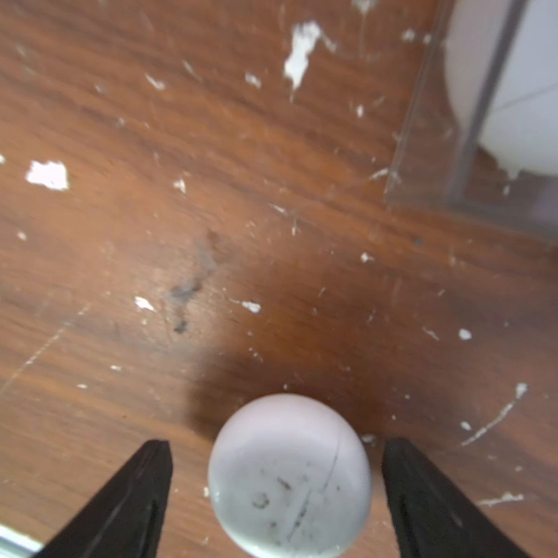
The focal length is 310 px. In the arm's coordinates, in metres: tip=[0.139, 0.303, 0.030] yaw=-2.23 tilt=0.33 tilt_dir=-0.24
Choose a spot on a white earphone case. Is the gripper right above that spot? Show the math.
White earphone case: pixel (289, 478)
Where the gripper would land: (266, 458)
Offset right in the picture: about 0.007 m
Offset up in the picture: about 0.002 m
Picture right, in the arm's axes = (cos(yaw), sin(yaw)) = (cos(-2.23), sin(-2.23)) = (-0.612, -0.790)
Picture up, in the arm's axes = (-sin(yaw), cos(yaw)) = (0.790, -0.612)
Move = offset right * picture right + offset up * picture up = 0.007 * (-0.612, -0.790) + 0.002 * (0.790, -0.612) = (-0.003, -0.007) m
Goal = tip + move = (0.139, 0.303) + (-0.003, -0.007) = (0.136, 0.296) m
Distance to move = sqrt((-0.003)^2 + (-0.007)^2) = 0.008 m
Lined up (within 0.02 m)? 0.008 < 0.02, so yes
